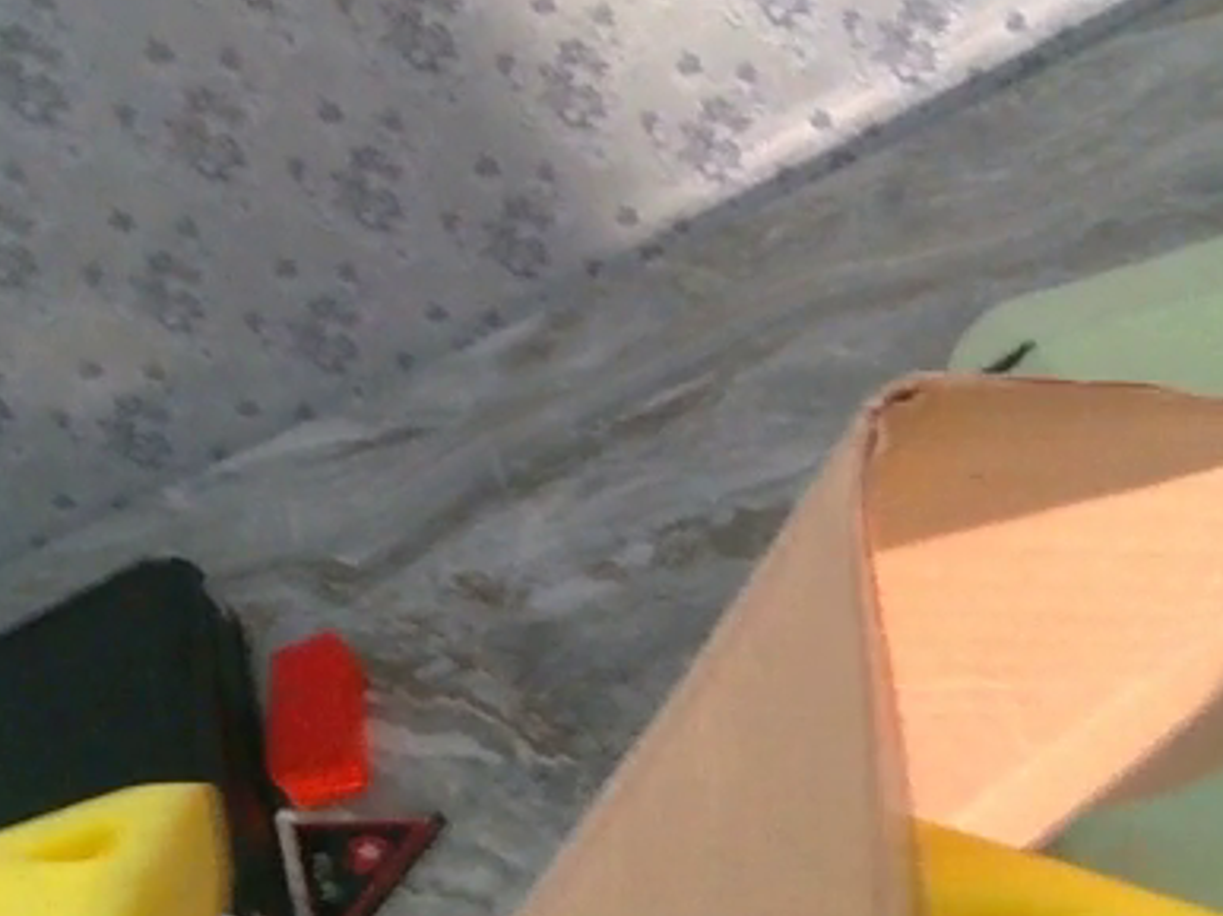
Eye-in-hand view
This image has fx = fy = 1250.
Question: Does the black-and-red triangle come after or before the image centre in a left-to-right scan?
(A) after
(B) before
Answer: (B) before

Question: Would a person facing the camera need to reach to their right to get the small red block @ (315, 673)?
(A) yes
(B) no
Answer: (A) yes

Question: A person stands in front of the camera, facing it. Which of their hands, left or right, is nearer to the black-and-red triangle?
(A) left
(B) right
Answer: (B) right

